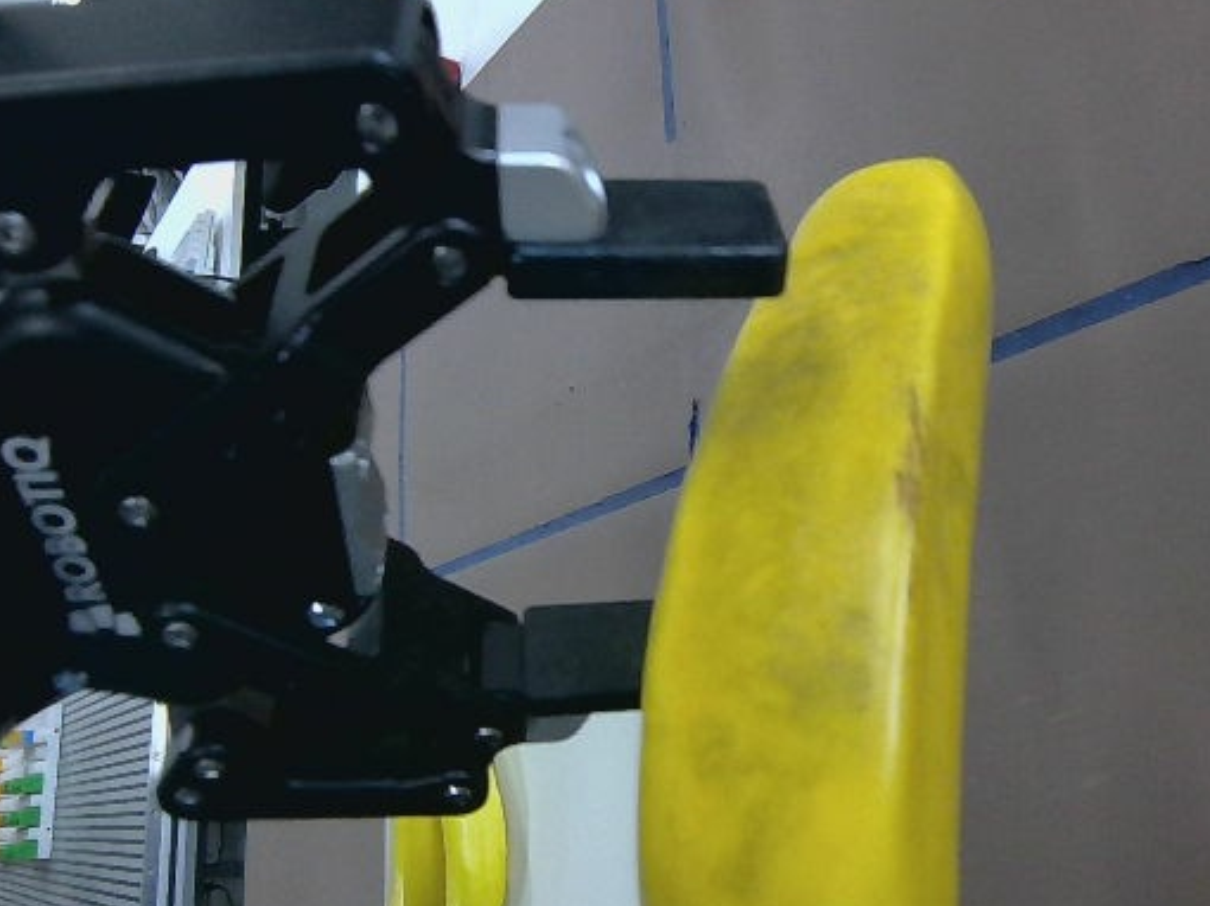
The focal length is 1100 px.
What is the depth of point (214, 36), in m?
0.135
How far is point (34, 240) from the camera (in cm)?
14.1
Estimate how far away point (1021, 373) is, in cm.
43.8
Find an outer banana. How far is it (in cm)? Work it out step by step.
Pixel: (473, 838)
Edges: (445, 869), (507, 871)
Span in pixels = sqrt((507 - 445)**2 + (871 - 869)**2) = 62 px
Actual span ~ 4.1 cm
Distance from the camera = focal length * actual span / span in pixels = 1100 * 4.1 / 62 = 72.7 cm
